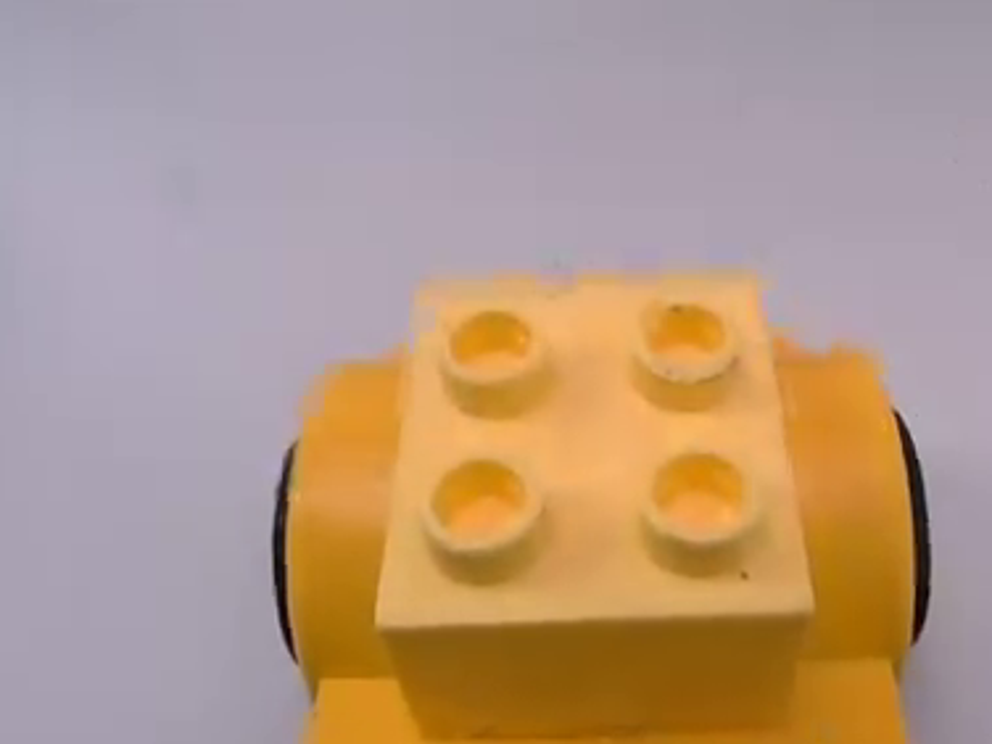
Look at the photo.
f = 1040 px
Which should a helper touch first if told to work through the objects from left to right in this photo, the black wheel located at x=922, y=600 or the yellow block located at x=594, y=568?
the yellow block
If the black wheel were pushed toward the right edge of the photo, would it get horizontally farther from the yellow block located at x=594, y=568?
yes
